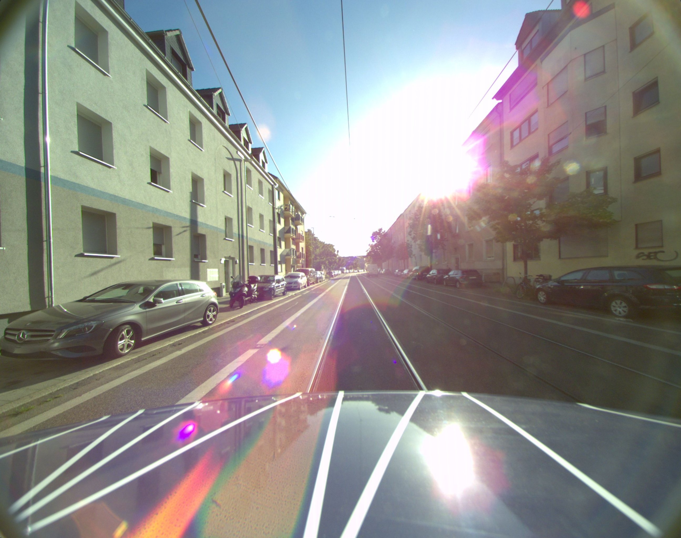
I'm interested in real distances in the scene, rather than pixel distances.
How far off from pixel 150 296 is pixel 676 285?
12.9 meters

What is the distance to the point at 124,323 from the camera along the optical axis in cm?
476

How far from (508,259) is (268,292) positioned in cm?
1735

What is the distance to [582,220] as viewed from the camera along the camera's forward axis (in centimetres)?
1001

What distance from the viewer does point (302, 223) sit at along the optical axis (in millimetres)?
36451

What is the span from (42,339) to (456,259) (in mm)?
30021

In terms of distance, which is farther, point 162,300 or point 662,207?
point 662,207

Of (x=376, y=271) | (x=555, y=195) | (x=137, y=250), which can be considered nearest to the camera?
(x=137, y=250)

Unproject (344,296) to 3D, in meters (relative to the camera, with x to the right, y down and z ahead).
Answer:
(0.14, 1.58, 15.08)

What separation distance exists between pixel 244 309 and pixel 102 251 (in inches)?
206

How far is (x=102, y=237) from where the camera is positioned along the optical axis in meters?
8.15

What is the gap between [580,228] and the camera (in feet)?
35.5

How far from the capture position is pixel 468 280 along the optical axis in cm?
1750

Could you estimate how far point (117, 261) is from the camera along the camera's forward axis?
8.27 m

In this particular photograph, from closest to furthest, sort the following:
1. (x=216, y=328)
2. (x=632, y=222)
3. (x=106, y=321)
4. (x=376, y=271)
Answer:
(x=106, y=321)
(x=216, y=328)
(x=632, y=222)
(x=376, y=271)

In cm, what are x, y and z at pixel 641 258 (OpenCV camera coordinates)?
(1206, -52, 962)

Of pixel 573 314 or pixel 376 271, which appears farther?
pixel 376 271

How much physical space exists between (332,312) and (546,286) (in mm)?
8604

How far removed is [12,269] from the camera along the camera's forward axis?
18.8ft

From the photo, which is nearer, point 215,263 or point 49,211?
point 49,211

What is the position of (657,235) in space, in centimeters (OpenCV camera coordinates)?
(1207, -139, 915)

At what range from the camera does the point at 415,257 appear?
4476 cm

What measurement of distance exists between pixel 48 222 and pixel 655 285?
1609 centimetres
